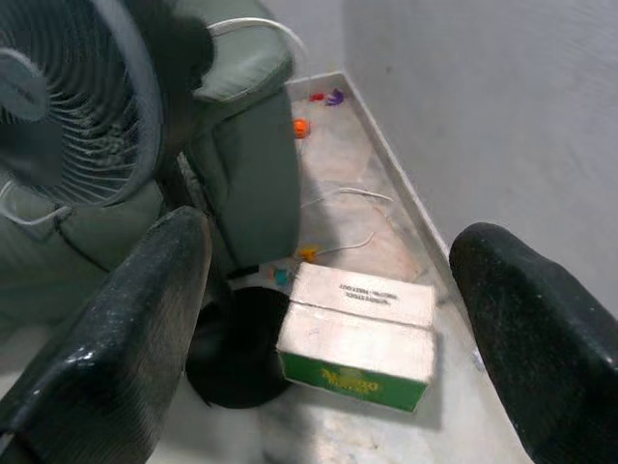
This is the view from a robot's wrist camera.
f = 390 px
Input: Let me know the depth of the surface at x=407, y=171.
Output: 106.4cm
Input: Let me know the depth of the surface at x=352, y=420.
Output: 78.2cm
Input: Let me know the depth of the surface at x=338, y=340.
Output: 70.7cm
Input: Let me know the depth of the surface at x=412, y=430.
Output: 75.4cm
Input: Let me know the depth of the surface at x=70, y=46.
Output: 30.2cm
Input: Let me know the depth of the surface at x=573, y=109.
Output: 45.0cm
